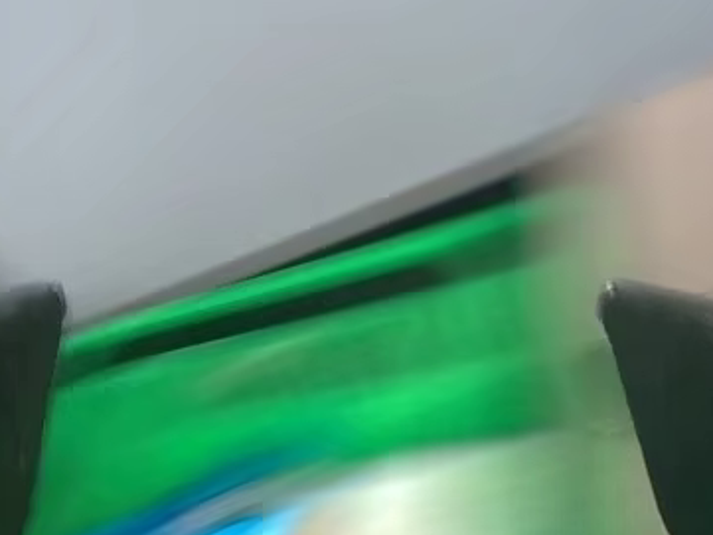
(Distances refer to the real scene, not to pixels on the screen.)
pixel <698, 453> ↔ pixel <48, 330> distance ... 0.075m
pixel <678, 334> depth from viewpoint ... 0.088m
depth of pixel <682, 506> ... 0.090m
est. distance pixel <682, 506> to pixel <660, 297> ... 0.023m
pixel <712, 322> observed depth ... 0.083m
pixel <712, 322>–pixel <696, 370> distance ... 0.005m
